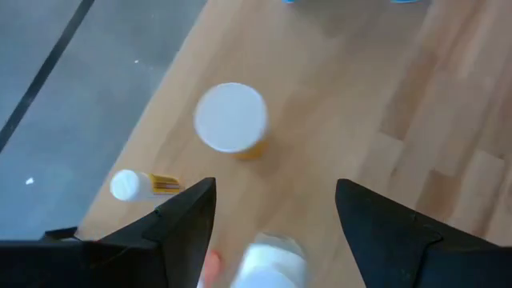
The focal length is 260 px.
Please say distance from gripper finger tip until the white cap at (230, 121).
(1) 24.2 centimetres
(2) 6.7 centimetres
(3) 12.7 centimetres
2
